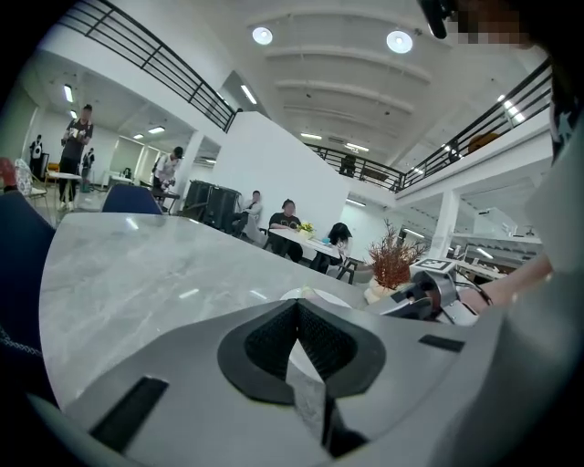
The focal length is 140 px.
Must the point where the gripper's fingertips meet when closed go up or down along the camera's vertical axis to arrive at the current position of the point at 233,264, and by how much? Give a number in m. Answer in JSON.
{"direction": "down", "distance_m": 0.045}

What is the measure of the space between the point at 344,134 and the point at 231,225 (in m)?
6.806

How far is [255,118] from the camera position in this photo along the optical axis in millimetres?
3295

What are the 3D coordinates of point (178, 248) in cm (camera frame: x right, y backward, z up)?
(-35.4, -34.6, -4.7)

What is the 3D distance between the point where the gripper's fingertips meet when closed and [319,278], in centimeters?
44.7

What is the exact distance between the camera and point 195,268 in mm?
298

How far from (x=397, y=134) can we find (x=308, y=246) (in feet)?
22.235

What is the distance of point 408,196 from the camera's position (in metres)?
3.174

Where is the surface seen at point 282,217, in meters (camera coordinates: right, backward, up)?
(-0.196, -2.170, 0.246)

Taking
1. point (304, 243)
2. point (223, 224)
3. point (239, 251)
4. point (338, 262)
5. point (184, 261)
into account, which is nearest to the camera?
point (184, 261)

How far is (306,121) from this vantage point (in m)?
5.824

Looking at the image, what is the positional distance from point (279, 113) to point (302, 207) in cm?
550.6

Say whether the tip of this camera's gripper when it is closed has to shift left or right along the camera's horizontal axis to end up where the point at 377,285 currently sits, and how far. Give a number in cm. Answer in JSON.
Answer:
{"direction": "right", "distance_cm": 26.6}

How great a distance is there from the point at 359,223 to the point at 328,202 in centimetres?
282.3

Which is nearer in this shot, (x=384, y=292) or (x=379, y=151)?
(x=384, y=292)

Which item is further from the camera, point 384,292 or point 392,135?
point 392,135

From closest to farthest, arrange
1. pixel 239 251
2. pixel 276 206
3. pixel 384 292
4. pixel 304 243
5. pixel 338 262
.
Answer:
pixel 384 292, pixel 239 251, pixel 304 243, pixel 338 262, pixel 276 206

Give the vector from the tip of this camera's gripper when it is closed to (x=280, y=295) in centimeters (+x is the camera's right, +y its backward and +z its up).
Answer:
(-4.4, -21.9, -10.6)

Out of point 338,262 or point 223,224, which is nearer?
point 338,262

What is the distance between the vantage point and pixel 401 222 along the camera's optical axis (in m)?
4.838

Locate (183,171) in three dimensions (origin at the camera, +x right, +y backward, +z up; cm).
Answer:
(-280.4, -276.6, 157.2)

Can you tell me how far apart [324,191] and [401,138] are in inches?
195.34

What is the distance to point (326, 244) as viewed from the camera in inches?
56.71

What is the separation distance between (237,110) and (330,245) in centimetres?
517.2

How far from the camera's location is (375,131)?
4780mm

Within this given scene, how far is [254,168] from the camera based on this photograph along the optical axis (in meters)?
3.289

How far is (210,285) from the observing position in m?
0.265
